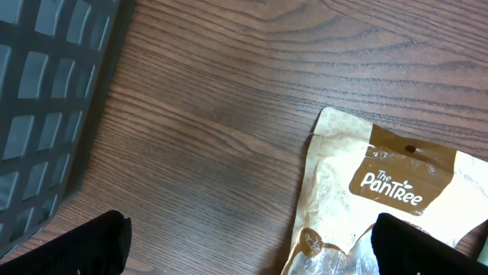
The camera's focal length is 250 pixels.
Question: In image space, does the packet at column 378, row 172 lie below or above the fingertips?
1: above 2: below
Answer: 1

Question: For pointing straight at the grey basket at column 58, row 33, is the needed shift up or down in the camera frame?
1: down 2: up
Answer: 2

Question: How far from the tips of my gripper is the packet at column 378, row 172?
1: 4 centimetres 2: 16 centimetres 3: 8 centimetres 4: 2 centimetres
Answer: 2

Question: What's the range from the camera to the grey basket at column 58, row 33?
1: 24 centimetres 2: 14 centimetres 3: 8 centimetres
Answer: 2

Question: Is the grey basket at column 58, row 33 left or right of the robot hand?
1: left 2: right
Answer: 1

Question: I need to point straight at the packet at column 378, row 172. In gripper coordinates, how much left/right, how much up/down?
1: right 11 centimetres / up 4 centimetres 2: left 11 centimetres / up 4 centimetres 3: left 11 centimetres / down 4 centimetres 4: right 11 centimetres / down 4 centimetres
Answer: 4

